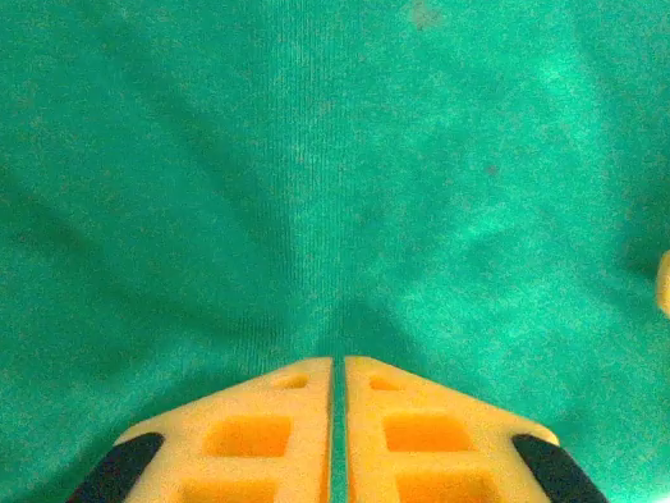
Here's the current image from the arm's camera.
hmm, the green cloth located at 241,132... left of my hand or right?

left

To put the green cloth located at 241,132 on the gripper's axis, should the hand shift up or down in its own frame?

up

